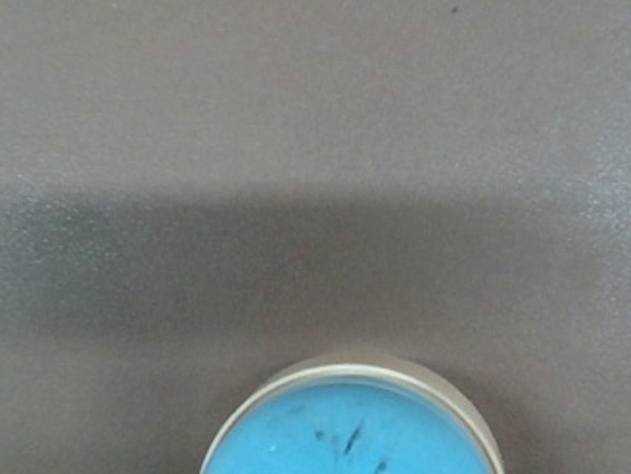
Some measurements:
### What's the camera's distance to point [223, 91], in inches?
6.3 inches.

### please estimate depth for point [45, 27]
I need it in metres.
0.168 metres.

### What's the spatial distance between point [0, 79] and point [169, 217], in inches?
1.9 inches.

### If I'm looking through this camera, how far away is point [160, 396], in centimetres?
16.4 centimetres.

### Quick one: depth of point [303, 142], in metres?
0.158 metres.

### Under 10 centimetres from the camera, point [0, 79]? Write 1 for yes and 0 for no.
0

